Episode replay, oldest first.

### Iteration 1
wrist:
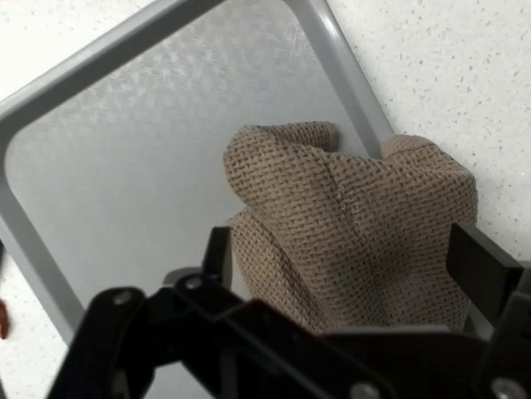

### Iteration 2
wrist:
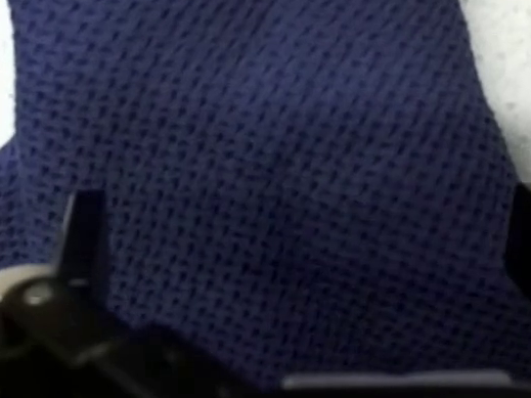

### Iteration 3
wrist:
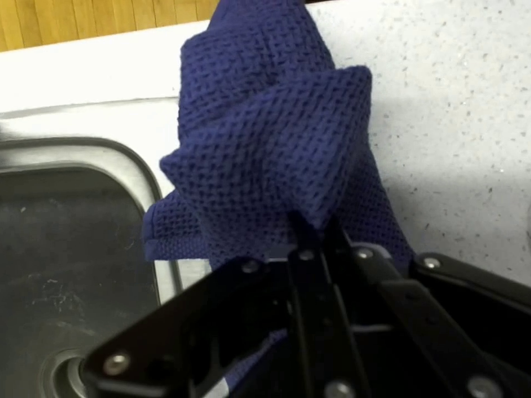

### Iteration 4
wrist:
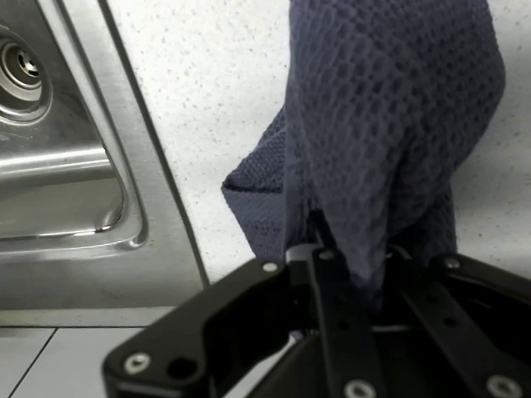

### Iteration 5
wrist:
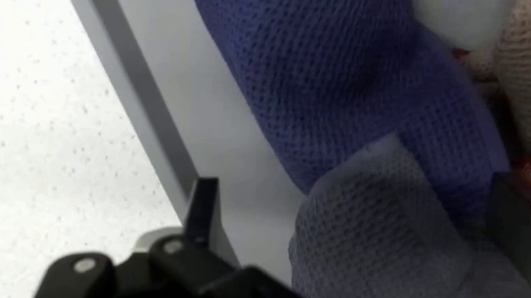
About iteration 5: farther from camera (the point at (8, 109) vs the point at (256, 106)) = the point at (8, 109)
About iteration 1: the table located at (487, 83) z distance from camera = 28.7 centimeters
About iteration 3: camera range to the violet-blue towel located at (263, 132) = 14.2 centimeters
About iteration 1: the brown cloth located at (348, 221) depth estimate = 22.7 centimeters
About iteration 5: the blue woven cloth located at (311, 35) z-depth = 21.1 centimeters
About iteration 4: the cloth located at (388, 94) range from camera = 11.5 centimeters
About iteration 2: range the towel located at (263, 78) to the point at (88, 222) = 6.7 centimeters
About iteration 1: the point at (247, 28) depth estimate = 29.3 centimeters
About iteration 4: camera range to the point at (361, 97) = 11.6 centimeters
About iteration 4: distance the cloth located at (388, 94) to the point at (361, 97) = 0.8 centimeters
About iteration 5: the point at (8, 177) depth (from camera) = 34.7 centimeters
